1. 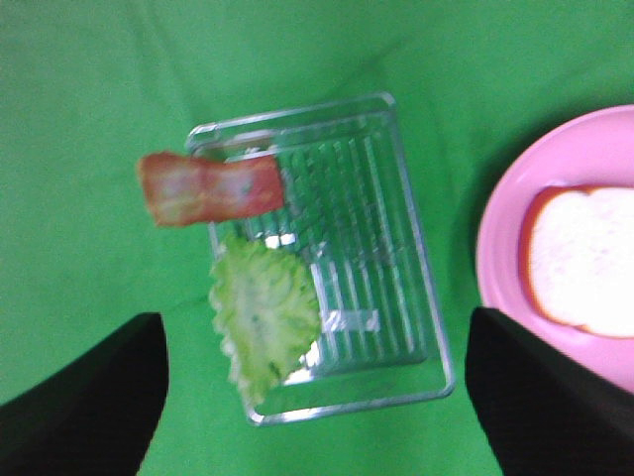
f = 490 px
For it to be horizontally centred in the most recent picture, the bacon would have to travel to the right.
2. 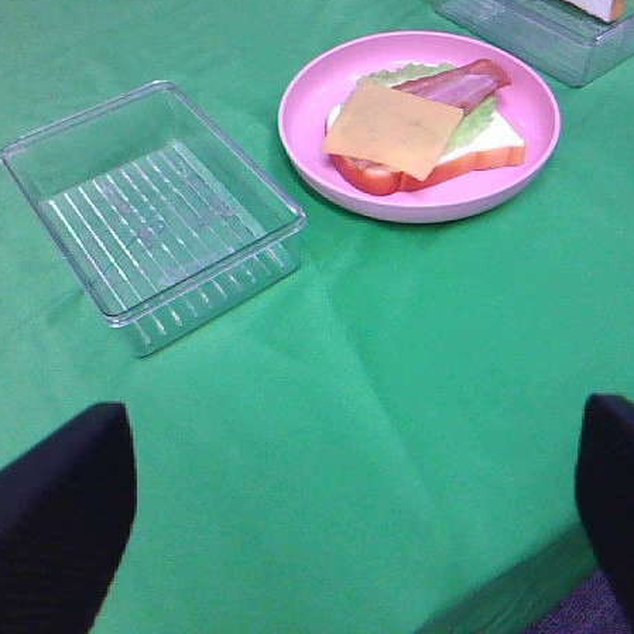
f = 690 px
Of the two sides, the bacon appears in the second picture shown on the right.
